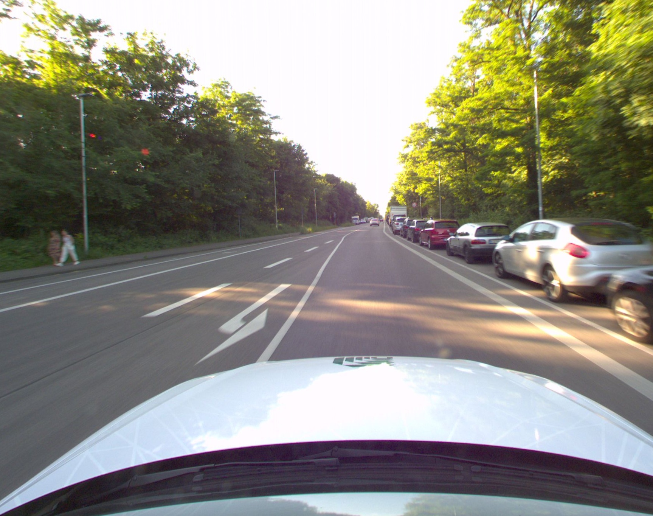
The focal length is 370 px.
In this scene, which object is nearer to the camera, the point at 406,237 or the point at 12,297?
the point at 12,297

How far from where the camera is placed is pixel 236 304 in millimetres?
7025

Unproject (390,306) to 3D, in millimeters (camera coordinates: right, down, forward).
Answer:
(1142, 808, 6427)

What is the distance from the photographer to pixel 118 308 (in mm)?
7215

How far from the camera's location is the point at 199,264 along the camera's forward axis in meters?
14.9

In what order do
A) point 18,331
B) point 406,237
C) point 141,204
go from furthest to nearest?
1. point 406,237
2. point 141,204
3. point 18,331

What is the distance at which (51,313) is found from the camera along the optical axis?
7258 mm

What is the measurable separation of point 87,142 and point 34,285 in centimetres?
1379

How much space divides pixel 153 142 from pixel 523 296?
23776mm

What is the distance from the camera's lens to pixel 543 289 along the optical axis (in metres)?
6.79

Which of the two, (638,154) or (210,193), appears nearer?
(638,154)

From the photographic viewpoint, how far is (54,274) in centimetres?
1535

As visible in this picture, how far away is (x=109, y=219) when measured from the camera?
23.9 meters

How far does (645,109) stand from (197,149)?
28289 mm

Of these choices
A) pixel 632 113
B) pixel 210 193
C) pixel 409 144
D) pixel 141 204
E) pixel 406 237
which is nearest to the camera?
pixel 632 113

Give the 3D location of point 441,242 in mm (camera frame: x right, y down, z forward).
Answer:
(5447, -748, 16783)

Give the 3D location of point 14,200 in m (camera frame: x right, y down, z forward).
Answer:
(-14.49, -2.77, 18.34)

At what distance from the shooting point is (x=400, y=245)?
2014 centimetres

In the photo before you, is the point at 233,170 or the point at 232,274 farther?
the point at 233,170

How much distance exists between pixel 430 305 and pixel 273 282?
4.39 m

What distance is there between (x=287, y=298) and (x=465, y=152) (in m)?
35.7

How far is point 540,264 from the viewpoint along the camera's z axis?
21.9 feet

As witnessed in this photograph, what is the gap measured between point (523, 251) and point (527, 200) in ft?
49.8
